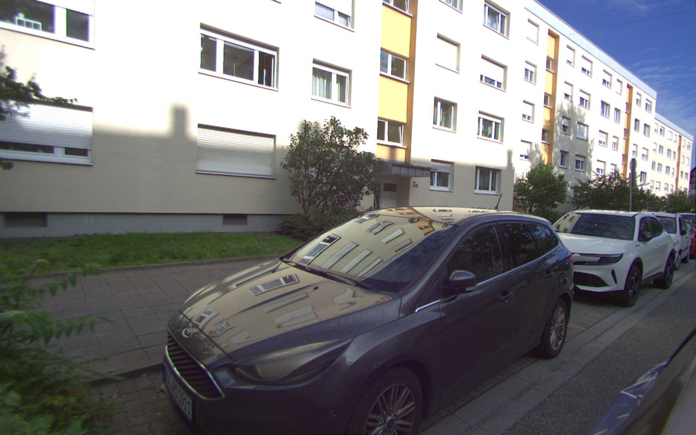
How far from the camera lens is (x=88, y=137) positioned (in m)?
9.03

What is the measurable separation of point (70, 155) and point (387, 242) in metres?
8.89

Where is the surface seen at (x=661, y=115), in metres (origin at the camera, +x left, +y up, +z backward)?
(-47.24, 13.97, -53.54)

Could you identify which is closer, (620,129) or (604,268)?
(604,268)

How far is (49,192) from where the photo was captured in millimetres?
8513

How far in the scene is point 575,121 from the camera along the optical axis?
30.8 m

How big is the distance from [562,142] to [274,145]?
27007mm

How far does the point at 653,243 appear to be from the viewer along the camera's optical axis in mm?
6424

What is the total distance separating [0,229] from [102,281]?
5037mm

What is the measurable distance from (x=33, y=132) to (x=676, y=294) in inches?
551

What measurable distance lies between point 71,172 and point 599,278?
37.0ft

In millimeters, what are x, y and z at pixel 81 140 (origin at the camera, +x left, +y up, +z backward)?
(6517, 1737, -8963)

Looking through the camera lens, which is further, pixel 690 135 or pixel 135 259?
pixel 690 135

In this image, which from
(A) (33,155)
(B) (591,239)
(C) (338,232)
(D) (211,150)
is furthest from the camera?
(D) (211,150)

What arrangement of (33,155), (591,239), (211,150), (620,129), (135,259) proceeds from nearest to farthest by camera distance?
(591,239)
(135,259)
(33,155)
(211,150)
(620,129)

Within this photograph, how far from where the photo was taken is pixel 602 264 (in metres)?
5.71

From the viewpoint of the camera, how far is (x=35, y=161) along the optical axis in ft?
27.3

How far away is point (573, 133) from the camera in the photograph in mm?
30643

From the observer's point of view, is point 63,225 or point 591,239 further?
point 63,225

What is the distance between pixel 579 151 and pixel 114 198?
115ft

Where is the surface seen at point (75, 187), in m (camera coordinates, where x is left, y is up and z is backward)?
(6.56, 0.61, -8.80)

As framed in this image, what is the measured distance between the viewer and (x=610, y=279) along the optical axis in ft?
18.8

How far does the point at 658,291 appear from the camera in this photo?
276 inches
